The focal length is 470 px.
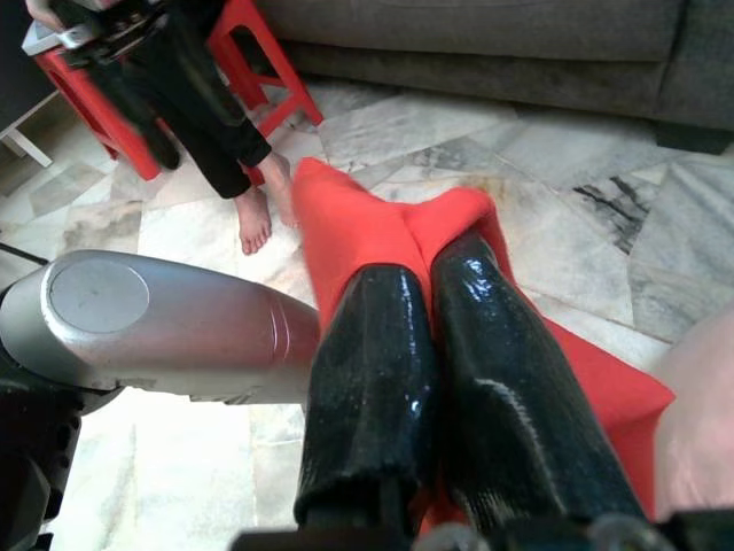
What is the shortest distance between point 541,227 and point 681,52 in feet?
1.246

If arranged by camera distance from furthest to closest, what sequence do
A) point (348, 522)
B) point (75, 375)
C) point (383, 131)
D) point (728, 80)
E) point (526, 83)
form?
point (383, 131) → point (526, 83) → point (728, 80) → point (75, 375) → point (348, 522)

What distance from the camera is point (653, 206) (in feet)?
2.974

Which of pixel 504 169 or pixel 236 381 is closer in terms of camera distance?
pixel 236 381

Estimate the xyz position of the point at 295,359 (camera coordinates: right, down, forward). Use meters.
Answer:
(-0.054, 0.067, 0.350)

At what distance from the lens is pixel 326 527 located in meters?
0.061

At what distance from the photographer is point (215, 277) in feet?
1.064

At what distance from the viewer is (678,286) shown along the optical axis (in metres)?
0.813

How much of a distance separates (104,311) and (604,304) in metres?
0.816

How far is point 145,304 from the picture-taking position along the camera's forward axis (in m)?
0.277

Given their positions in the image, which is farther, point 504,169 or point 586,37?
point 504,169

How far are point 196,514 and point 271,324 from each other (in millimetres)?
750

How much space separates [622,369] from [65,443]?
27.4 centimetres

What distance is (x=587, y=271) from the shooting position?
87.9 centimetres

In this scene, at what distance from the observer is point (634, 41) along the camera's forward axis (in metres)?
0.818

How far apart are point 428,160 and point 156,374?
988 millimetres

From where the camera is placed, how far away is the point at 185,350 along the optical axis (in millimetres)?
290

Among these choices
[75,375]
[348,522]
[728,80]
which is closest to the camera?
[348,522]

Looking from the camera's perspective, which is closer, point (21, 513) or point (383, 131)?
point (21, 513)

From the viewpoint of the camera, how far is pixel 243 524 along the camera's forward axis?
2.807 ft

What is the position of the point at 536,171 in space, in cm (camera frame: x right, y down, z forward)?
(38.1, -22.5, 103.7)

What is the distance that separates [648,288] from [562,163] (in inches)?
13.51

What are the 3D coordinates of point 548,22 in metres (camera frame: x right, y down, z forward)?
(0.340, -0.465, 0.858)
